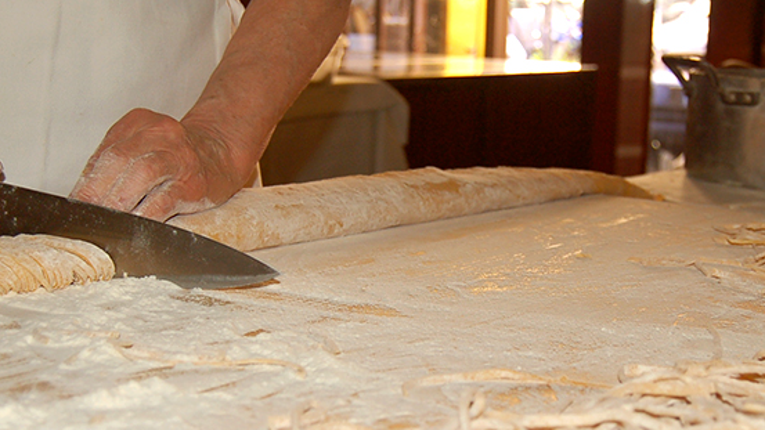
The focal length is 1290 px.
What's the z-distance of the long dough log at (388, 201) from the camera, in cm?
110.0 centimetres.
